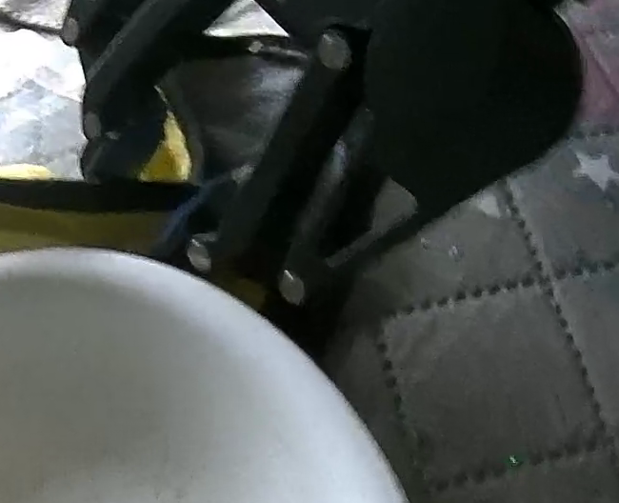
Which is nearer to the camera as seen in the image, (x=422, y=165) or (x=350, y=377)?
(x=422, y=165)

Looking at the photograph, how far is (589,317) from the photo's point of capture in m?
0.198

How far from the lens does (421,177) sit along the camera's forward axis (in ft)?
0.450

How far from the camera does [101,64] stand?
17.3cm

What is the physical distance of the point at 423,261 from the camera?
21.7cm

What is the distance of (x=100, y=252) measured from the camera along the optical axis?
0.176m

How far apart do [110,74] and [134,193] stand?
0.033 meters

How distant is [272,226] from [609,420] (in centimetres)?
10.6

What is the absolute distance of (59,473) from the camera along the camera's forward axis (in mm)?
184

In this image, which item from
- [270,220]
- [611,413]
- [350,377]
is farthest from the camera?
[350,377]

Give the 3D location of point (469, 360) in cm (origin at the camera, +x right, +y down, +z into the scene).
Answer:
(4.5, 3.1, 19.7)

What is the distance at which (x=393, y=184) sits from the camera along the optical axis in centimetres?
14.6

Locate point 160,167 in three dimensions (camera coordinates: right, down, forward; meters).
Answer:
(-0.042, -0.025, 0.198)

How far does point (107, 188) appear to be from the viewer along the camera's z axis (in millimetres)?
185

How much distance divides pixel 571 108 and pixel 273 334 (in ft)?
0.263

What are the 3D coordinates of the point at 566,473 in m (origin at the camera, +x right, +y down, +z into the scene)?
(0.069, 0.058, 0.174)

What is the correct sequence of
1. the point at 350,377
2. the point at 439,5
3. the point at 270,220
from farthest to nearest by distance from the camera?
the point at 350,377, the point at 270,220, the point at 439,5

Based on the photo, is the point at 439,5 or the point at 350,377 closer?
the point at 439,5

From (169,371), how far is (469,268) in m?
0.097

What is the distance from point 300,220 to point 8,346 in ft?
0.297

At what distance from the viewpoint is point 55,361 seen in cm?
18.3

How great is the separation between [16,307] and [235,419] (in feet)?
0.229

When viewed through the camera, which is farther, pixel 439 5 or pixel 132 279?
pixel 132 279
